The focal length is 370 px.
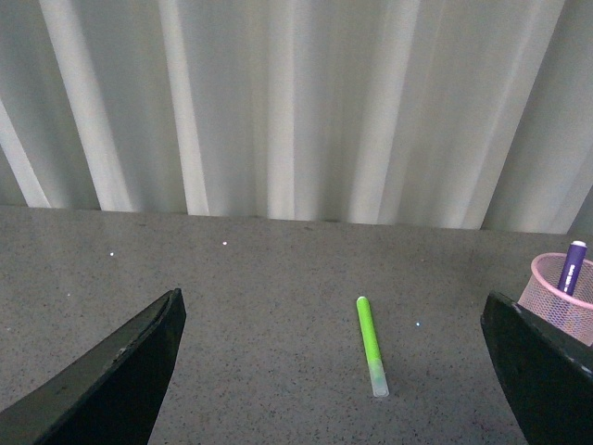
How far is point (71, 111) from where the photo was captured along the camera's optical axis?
0.583 metres

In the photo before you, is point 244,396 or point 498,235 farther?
point 498,235

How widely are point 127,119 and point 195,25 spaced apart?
0.634 feet

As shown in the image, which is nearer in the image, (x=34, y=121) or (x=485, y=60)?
(x=485, y=60)

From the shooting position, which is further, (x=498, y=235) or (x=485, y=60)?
(x=498, y=235)

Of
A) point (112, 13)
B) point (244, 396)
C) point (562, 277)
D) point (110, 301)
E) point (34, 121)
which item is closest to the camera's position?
point (244, 396)

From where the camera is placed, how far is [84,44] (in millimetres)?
508

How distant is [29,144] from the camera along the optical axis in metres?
0.599

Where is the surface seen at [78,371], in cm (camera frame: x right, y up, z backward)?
(-4.0, -2.6, -6.7)

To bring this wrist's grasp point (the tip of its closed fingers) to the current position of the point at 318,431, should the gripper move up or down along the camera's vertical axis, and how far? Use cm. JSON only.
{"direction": "down", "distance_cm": 16.3}

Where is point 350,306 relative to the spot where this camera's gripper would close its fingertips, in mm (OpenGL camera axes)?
(61, -79, -375)

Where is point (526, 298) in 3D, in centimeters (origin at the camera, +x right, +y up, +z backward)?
(26.0, -7.9, -41.3)

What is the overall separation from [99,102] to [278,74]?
27.4 cm

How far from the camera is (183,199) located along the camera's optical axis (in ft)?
2.226

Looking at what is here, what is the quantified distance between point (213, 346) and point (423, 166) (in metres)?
0.443

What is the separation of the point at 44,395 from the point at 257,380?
34.0 centimetres

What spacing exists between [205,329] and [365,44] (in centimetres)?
43.8

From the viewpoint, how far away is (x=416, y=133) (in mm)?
582

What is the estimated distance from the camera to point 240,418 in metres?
0.342

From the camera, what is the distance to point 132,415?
0.247 ft

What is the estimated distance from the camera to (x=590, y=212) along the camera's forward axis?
0.646 meters

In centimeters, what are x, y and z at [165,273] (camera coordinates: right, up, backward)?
(-18.5, -6.5, -52.4)

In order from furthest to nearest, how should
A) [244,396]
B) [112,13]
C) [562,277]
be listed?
1. [112,13]
2. [562,277]
3. [244,396]

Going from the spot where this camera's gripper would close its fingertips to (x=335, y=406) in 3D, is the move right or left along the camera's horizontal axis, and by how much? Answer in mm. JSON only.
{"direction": "right", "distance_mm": 29}

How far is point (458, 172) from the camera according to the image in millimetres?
614

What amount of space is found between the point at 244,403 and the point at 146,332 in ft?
1.026

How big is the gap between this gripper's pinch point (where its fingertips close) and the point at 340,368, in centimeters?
32.1
